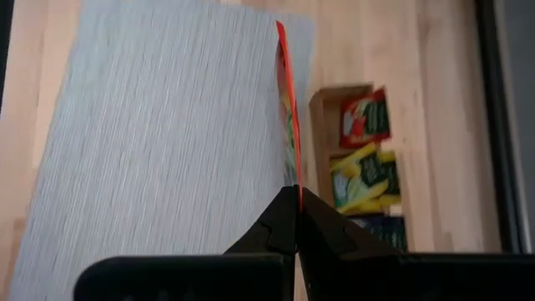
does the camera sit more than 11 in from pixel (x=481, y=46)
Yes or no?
yes

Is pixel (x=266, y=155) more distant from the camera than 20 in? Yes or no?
no

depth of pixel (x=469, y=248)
15.2 in

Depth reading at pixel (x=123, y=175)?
15.0 in

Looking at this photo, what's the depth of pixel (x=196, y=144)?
15.4 in

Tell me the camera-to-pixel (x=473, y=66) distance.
16.5 in

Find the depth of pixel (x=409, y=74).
16.4 in

